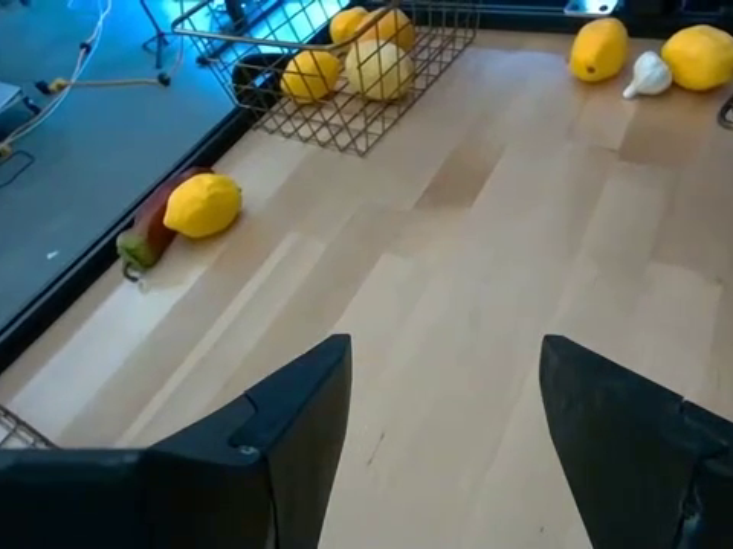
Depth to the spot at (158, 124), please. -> 236.8 cm
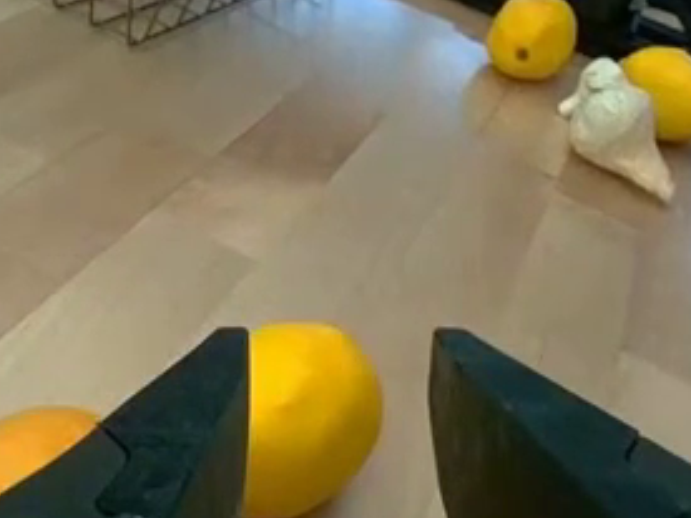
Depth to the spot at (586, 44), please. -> 58.3 cm
